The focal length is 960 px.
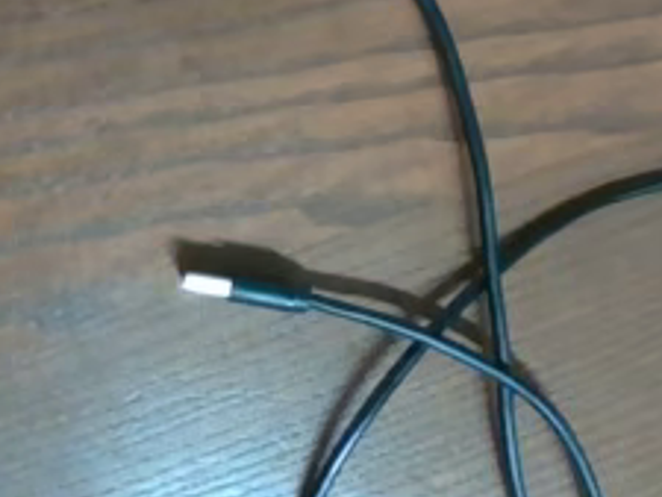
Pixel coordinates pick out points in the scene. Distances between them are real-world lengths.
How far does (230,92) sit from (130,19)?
3.3cm

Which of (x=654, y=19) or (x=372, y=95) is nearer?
(x=372, y=95)

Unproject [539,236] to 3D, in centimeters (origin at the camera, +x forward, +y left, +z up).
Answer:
(29.1, -6.3, 0.4)

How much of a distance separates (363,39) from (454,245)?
0.214ft

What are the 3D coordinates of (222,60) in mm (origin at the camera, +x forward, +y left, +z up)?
(262, 30, 52)

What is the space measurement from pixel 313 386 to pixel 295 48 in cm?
9.6

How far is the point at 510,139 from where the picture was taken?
0.943 ft

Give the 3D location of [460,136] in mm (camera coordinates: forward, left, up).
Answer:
(283, -38, 33)

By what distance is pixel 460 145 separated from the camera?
0.928 feet

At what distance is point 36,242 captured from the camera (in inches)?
9.87

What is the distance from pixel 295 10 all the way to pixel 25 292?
0.351 ft

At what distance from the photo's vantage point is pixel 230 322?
0.266 meters

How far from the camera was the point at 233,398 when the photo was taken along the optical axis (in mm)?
268

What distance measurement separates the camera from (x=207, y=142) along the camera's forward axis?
0.860 feet

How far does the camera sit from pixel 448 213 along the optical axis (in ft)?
0.929

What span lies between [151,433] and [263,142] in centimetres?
8.6

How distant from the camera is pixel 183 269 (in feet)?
0.859

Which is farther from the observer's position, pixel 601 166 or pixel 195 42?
pixel 601 166

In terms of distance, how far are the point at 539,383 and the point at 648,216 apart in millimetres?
63

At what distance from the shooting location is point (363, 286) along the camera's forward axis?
0.277 meters
